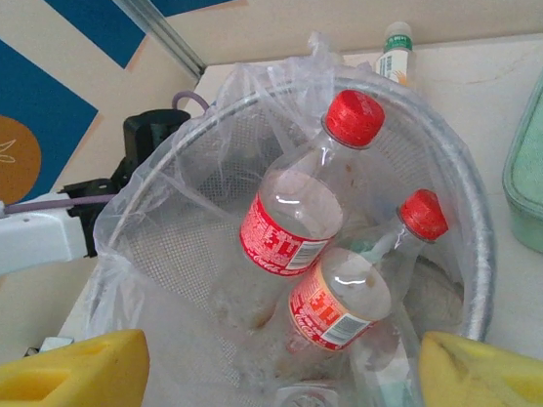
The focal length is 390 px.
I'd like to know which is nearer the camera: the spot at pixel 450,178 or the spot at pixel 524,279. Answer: The spot at pixel 450,178 is closer to the camera.
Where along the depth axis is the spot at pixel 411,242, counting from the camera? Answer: It's about 0.239 metres away.
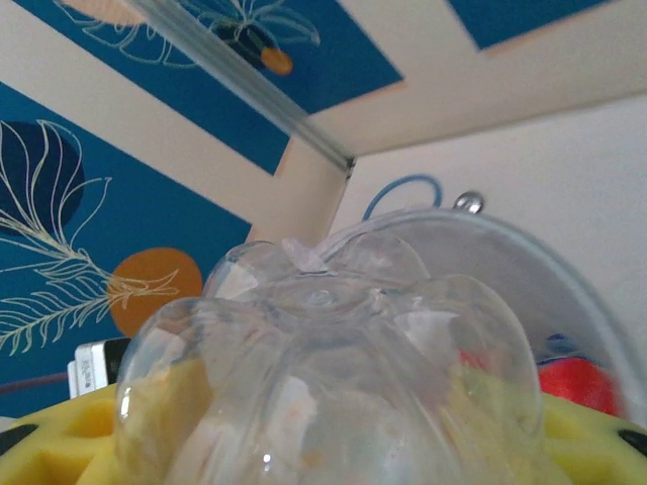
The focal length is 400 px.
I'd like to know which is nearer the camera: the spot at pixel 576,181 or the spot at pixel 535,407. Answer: The spot at pixel 535,407 is closer to the camera.
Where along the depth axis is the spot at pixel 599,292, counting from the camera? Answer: It's about 0.418 metres away.
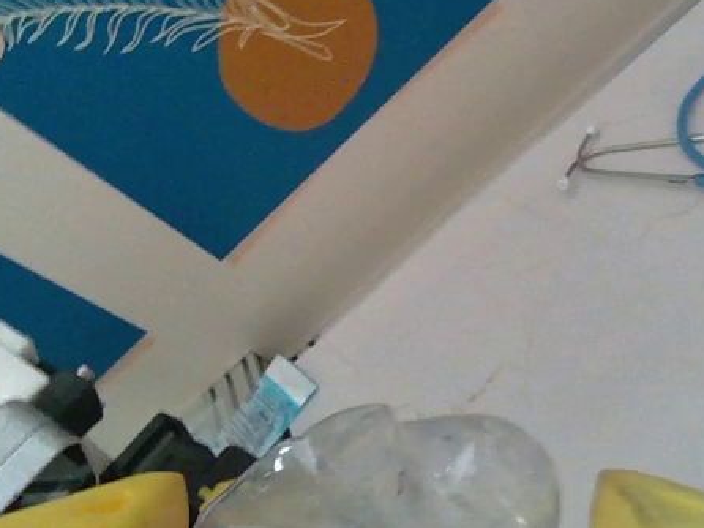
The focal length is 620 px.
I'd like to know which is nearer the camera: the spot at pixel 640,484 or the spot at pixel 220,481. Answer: The spot at pixel 640,484 is closer to the camera.
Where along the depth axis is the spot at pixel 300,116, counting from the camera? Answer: It's about 0.643 metres away.
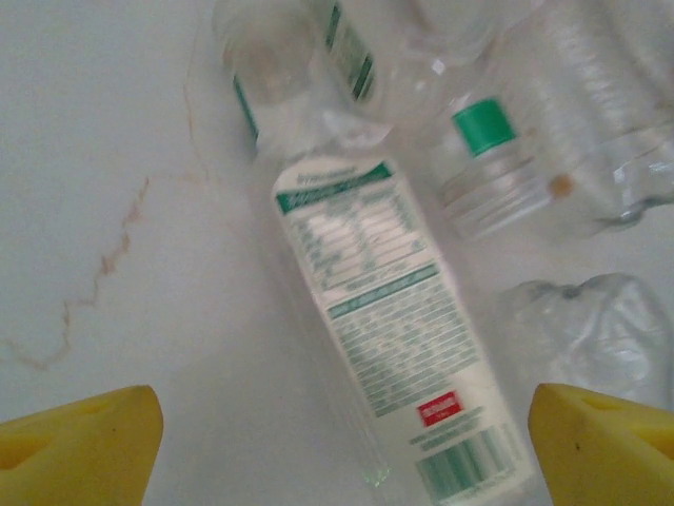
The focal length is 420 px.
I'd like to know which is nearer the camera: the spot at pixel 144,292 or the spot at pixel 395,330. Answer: The spot at pixel 395,330 is closer to the camera.
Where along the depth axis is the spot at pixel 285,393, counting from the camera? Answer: It's about 0.168 metres away.
